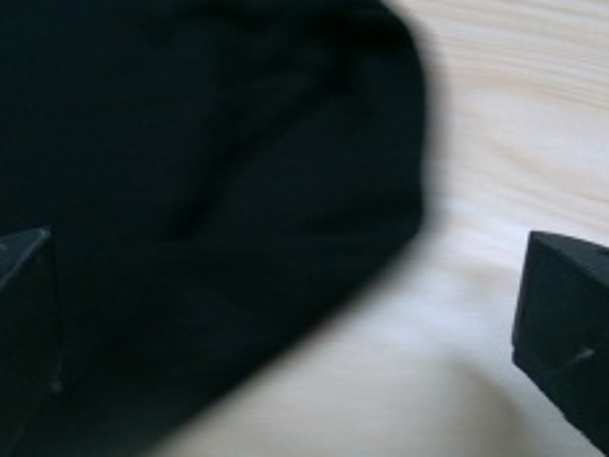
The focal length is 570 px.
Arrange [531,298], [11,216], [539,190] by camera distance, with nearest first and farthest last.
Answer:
1. [531,298]
2. [11,216]
3. [539,190]

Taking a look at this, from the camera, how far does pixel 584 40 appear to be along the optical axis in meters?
0.163

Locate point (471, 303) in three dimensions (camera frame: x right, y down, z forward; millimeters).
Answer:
(33, 15, 121)

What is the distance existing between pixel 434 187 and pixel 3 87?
0.114m

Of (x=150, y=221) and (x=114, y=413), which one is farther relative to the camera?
(x=150, y=221)

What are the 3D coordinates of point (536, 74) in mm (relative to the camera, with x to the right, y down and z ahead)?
(60, -40, 155)

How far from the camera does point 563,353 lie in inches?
3.38

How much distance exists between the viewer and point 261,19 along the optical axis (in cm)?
15.8

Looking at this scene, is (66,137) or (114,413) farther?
(66,137)

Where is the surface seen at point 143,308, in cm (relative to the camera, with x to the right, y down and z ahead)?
(-3.3, 1.6, 11.3)

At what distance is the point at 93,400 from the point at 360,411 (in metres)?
0.049

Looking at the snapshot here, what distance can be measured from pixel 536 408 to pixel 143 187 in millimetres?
92

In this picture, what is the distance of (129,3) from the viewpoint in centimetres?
16.1

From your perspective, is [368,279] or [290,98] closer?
[368,279]

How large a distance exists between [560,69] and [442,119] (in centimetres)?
3.7

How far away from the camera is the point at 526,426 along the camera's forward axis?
0.357 feet

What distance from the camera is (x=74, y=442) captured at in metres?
0.099

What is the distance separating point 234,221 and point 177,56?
55 millimetres

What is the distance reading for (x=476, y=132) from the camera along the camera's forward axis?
0.145 m

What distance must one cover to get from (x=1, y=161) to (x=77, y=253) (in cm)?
3.7

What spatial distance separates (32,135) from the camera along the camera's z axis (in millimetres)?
137

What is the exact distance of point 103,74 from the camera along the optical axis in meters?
0.148

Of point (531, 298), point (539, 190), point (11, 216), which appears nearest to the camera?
point (531, 298)
